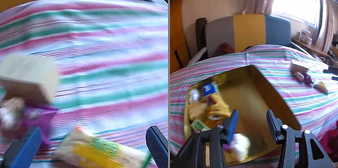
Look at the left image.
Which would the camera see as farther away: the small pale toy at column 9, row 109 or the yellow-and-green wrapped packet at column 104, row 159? the small pale toy
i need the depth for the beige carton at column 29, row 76 204 mm
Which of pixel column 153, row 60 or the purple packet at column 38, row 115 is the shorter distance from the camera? the purple packet at column 38, row 115
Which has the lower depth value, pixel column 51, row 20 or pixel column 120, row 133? pixel column 120, row 133
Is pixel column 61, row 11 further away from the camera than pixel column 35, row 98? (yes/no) yes
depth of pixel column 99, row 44 302 mm
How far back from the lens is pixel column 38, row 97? 228 mm
